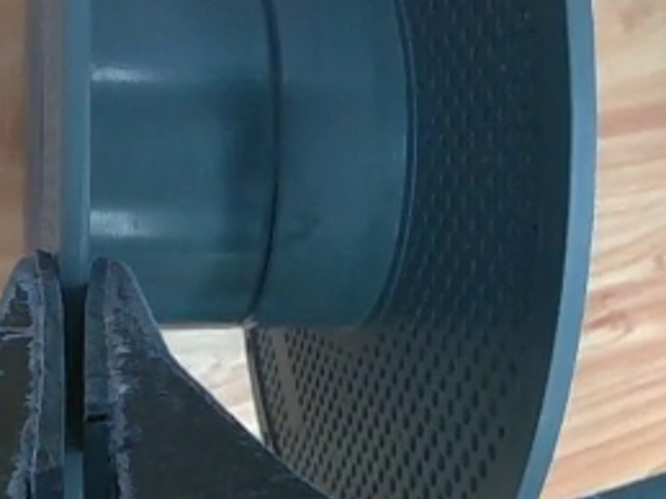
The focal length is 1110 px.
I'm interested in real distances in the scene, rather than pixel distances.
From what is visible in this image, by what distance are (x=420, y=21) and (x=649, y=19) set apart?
25.2cm

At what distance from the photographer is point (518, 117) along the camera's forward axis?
15.9 cm

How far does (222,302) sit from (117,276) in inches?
2.65

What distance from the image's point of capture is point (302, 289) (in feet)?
0.65

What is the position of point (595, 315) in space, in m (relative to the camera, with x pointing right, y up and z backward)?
(0.087, -0.022, -0.416)

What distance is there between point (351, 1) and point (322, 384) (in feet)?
0.24

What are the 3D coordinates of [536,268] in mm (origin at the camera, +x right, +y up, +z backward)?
(25, -2, -155)

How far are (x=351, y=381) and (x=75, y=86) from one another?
0.316 feet

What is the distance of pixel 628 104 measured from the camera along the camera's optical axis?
0.41 metres

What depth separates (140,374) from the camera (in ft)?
0.34

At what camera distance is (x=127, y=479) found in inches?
3.10

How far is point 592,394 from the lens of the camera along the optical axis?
41.8cm

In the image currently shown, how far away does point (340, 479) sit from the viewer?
21.1 centimetres

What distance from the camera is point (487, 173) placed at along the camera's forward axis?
0.548ft

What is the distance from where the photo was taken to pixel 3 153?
32.7 centimetres

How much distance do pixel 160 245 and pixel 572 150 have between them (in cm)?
7.2

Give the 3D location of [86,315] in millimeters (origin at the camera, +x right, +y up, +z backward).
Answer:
(-27, -7, -121)
